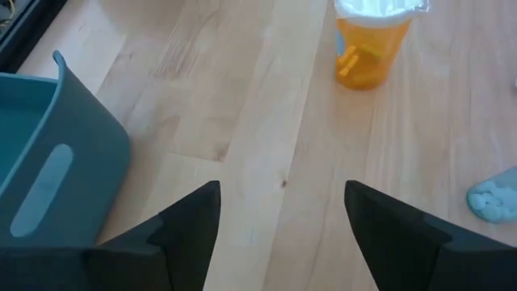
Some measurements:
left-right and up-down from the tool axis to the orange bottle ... 4.6 cm to the right and 7.1 cm up
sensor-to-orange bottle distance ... 12.9 cm
